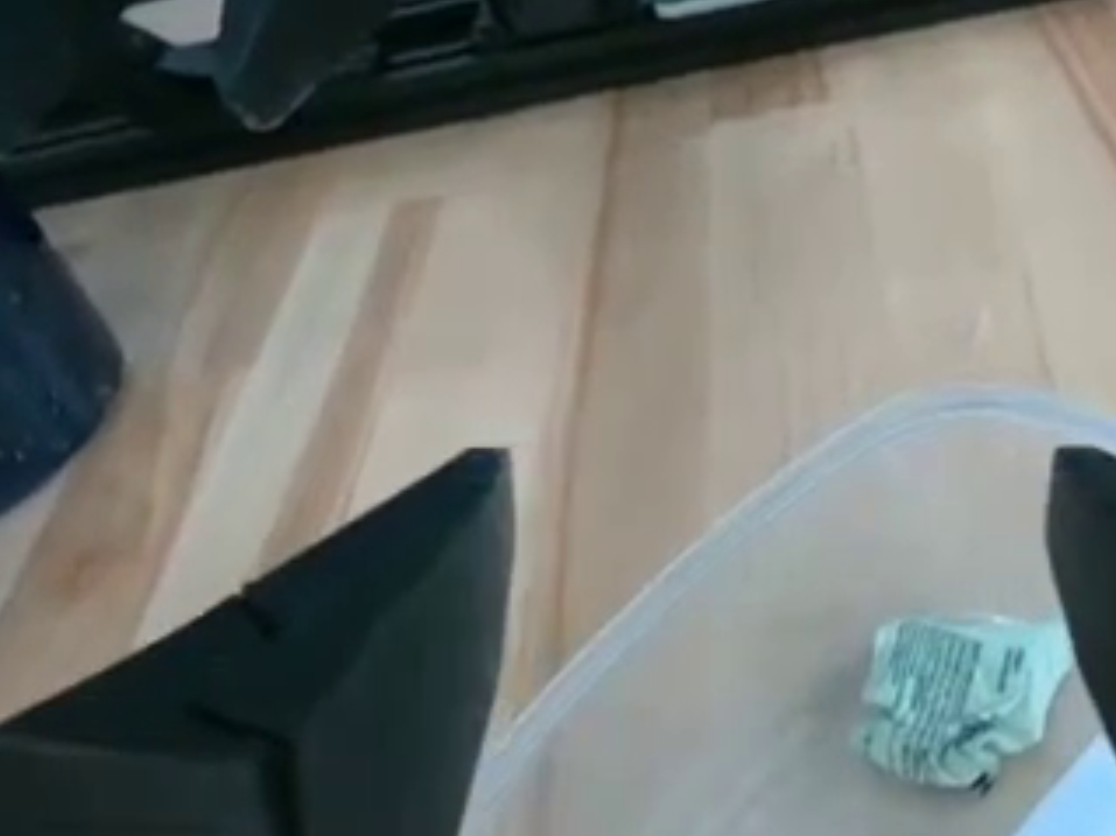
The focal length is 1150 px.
Input: Determine whether the pale green packet is wider than 60 millimeters. (yes/no)
Output: no
Input: Find the depth of the pale green packet.
Output: It's 195 millimeters away.
